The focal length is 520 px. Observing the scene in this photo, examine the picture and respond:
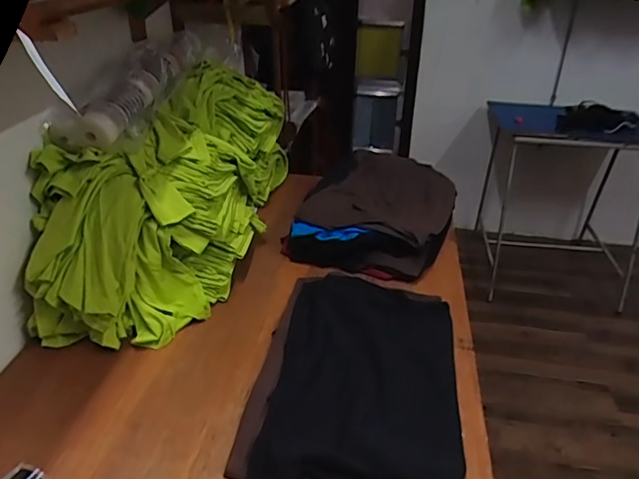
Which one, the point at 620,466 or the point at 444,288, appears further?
the point at 620,466

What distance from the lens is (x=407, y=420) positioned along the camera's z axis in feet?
2.893

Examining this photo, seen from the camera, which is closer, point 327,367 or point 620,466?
point 327,367

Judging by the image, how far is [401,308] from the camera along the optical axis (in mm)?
1174

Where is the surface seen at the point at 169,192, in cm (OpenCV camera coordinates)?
(-30.2, -9.5, 103.9)

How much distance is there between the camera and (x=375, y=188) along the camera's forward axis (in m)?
1.563

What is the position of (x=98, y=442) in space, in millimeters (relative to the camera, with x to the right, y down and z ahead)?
(-361, 332, 847)

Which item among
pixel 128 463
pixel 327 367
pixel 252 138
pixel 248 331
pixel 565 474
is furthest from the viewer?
pixel 565 474

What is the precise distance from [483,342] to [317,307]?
1392 mm

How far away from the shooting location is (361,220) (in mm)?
1316

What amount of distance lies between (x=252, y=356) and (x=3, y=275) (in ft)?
1.631

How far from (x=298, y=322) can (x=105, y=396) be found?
39.2 cm

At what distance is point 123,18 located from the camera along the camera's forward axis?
125.8 cm

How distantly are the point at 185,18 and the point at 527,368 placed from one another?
73.02 inches

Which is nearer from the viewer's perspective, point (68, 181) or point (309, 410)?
point (309, 410)

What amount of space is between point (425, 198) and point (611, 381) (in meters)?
1.300

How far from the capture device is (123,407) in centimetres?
91.3

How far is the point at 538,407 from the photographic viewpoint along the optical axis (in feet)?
6.601

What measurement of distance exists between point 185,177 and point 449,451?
72.0cm

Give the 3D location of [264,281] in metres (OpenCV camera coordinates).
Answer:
(-0.131, 0.101, 1.231)

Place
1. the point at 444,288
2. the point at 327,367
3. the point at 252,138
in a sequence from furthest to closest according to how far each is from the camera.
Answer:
the point at 252,138 > the point at 444,288 > the point at 327,367

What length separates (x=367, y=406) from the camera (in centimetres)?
88.8

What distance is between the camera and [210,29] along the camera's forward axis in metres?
1.466
